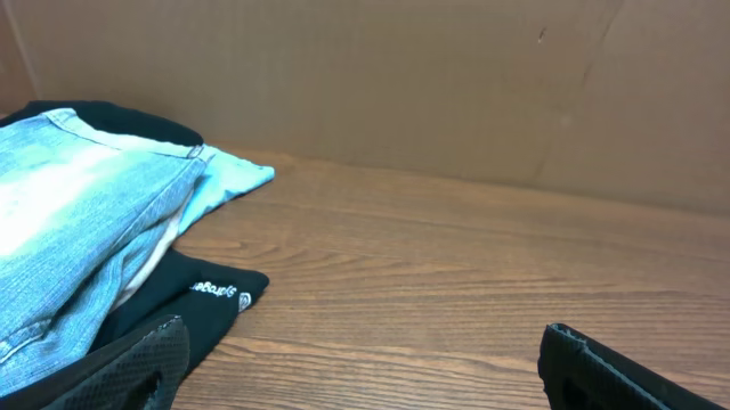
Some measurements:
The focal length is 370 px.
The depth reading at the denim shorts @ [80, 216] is 11 inches.
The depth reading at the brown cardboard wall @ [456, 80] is 22 inches.
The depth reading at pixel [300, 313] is 13 inches.
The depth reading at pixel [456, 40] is 21 inches.
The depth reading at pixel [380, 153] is 24 inches.
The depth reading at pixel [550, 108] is 23 inches.
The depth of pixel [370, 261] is 16 inches.
